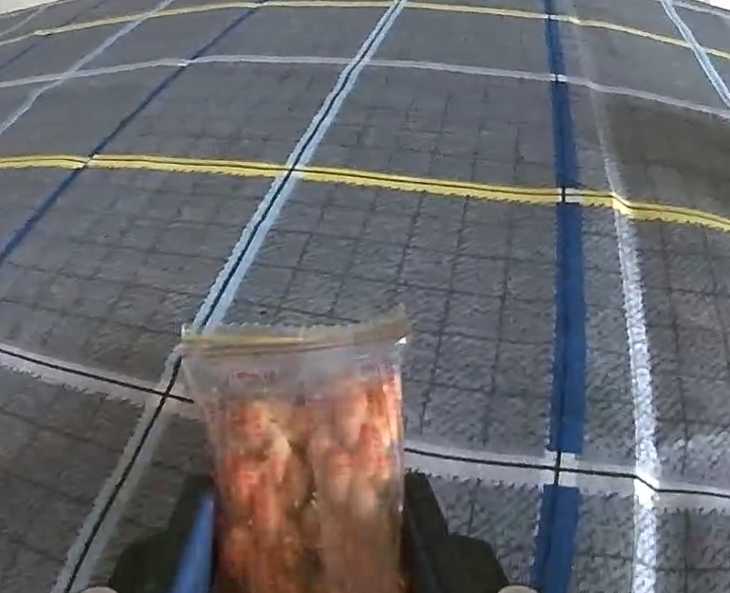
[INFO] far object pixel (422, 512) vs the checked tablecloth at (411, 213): the checked tablecloth at (411, 213)
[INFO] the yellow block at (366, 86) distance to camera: no yellow block visible
